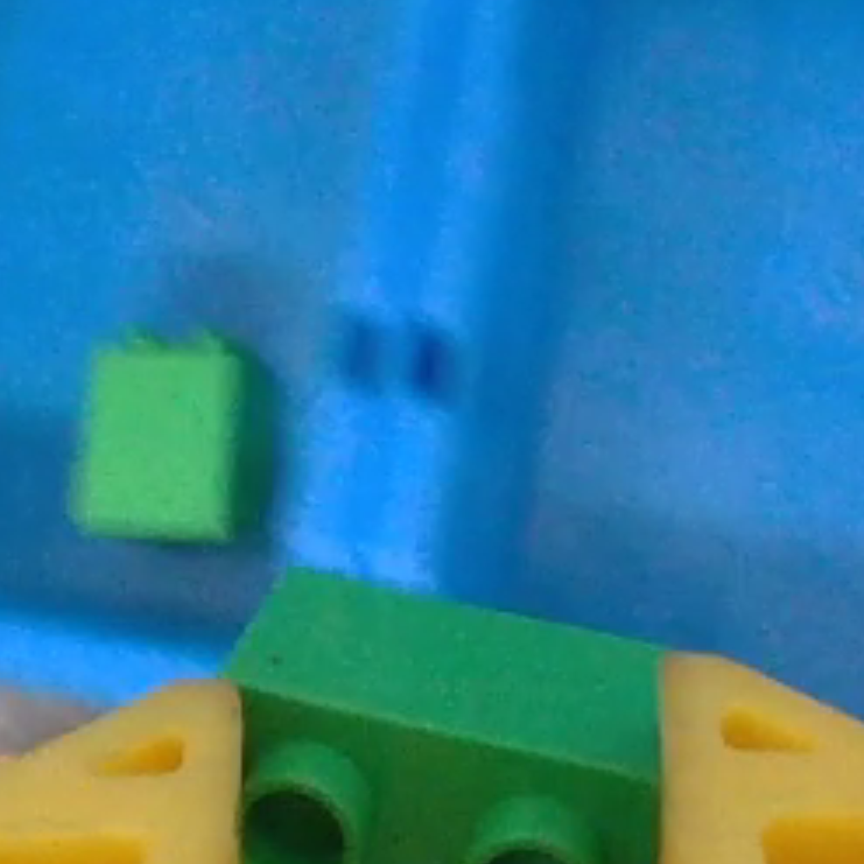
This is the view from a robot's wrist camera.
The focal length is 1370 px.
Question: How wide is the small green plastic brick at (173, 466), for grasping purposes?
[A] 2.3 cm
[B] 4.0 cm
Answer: [B]

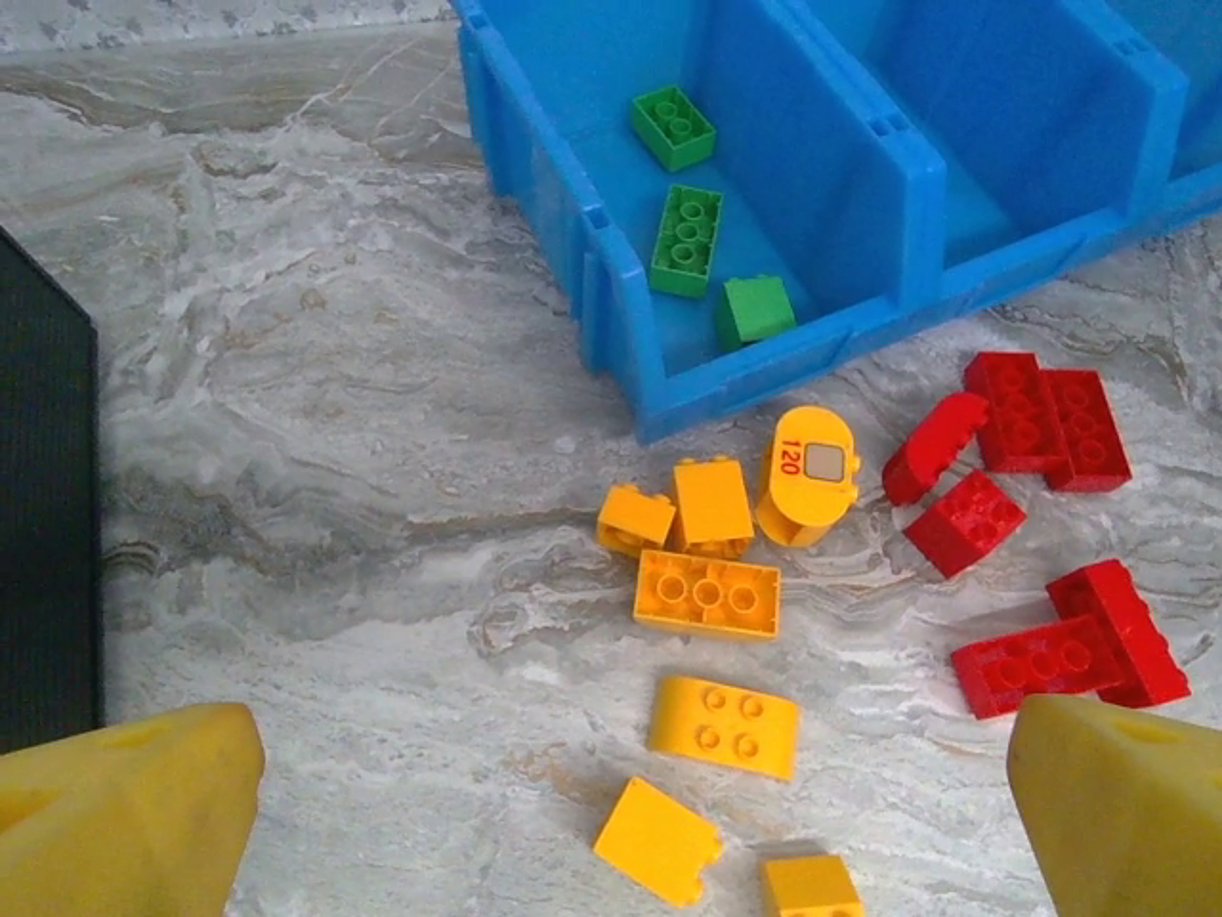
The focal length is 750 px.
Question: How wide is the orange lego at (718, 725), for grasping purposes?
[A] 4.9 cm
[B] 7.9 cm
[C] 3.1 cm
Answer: [C]

